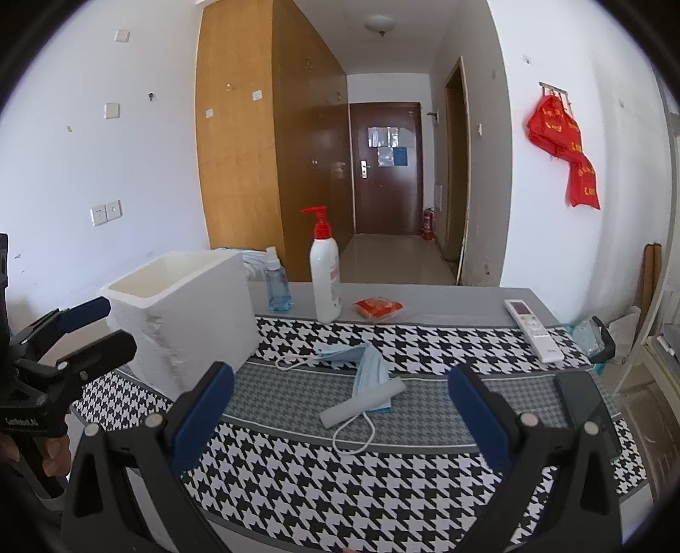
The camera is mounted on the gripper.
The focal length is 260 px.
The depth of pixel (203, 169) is 55.8 in.
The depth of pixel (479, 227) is 63.1 in.
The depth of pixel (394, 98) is 116.8 in.
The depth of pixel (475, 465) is 7.7 in.
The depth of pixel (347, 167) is 128.8 in.
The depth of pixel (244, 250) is 62.1 in.
